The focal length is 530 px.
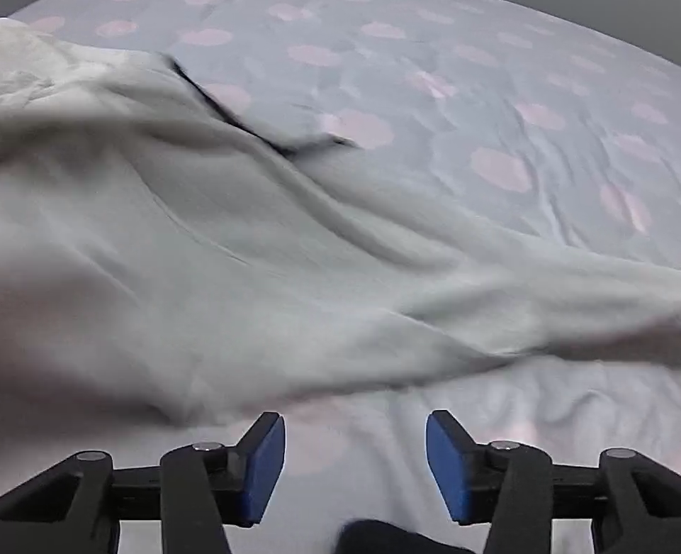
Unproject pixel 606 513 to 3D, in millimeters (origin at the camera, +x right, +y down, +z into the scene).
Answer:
(48, 42, 80)

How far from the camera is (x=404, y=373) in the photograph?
0.30 meters

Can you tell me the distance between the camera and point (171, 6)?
0.73m

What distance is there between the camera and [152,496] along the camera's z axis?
0.284ft

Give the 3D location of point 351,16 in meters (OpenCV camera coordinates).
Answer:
(0.015, -0.414, 0.773)

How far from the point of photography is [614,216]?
481 mm

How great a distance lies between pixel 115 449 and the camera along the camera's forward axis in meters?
0.25

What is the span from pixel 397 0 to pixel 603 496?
98.6 cm

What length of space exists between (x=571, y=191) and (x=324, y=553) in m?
0.42

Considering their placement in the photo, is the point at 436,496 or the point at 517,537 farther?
the point at 436,496

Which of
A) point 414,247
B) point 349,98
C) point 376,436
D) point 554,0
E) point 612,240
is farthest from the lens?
point 554,0

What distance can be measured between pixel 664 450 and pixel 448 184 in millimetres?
287

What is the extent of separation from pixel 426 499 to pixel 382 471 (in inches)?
1.10

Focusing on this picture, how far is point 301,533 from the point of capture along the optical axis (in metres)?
0.24

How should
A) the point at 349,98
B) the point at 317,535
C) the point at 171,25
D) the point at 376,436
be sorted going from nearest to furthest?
the point at 317,535
the point at 376,436
the point at 349,98
the point at 171,25

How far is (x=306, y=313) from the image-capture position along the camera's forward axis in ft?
1.04

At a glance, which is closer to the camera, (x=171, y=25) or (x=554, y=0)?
(x=171, y=25)

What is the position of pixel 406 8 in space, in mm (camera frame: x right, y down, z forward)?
(114, -481, 859)

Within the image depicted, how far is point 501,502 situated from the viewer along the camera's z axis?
7.8 centimetres

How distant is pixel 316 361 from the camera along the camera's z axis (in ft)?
0.97

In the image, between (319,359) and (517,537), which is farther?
(319,359)

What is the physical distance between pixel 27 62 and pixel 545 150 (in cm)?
55.6

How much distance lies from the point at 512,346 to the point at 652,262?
0.23 meters
